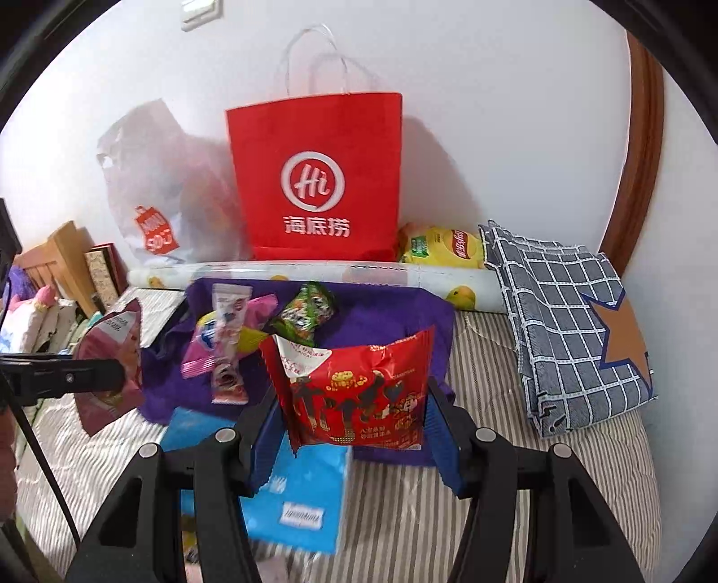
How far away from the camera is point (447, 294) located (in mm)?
344

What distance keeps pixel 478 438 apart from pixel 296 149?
34.4 cm

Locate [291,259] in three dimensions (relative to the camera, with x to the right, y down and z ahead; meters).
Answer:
(-0.098, -0.079, 0.413)

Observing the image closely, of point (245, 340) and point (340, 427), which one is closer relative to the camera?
point (340, 427)

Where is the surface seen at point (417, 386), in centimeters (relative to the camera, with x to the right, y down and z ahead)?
(2.2, 2.6, 9.3)

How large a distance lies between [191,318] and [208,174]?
23.3 centimetres

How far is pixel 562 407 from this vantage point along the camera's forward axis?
209 mm

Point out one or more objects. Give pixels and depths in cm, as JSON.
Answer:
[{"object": "red snack packet", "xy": [354, 395], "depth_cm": 8.8}, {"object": "yellow chip bag", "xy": [442, 247], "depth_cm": 40.9}, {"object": "fruit-print roll", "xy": [313, 273], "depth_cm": 35.8}, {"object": "blue pouch", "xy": [300, 502], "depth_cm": 14.2}, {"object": "red paper bag", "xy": [313, 179], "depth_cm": 32.0}]

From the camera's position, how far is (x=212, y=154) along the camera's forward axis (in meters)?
0.39

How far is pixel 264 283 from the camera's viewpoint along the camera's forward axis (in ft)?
1.18

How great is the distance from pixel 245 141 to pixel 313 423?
351 millimetres

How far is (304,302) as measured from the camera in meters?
0.31

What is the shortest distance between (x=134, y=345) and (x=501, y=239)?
16.04 inches

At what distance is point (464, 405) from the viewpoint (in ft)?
0.85

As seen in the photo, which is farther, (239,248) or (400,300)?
(239,248)

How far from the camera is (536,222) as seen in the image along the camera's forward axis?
0.41m

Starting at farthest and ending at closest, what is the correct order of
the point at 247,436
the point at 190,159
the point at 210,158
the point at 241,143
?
the point at 210,158 > the point at 190,159 > the point at 241,143 > the point at 247,436

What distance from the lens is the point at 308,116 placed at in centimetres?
26.1
